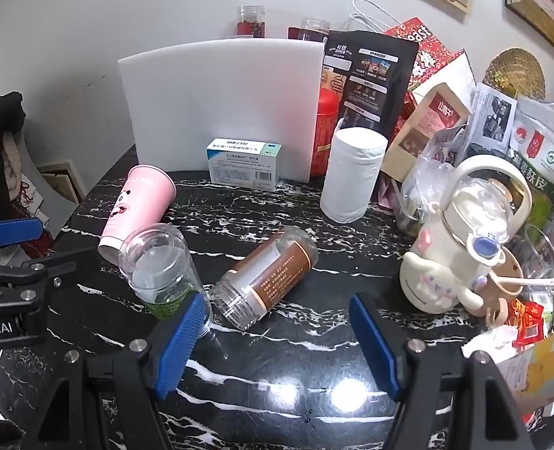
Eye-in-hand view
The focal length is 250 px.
How far back from the lens is the surface at (415,167)? Round it. Reply in plain English.
I'd estimate 32 cm.
Can you tell if the surface at (374,393) is more than 50 cm away from the camera?
Nope.
Depth check: is the surface at (350,410) in front of the surface at (365,133) from the camera's point of view?
Yep.
For this image, is the camera closer to the surface at (133,259) or not, when compared with the surface at (300,395)?
Yep.
Estimate the distance between the camera and the surface at (333,306). Round it. Reply in plain English.
About 29 cm.
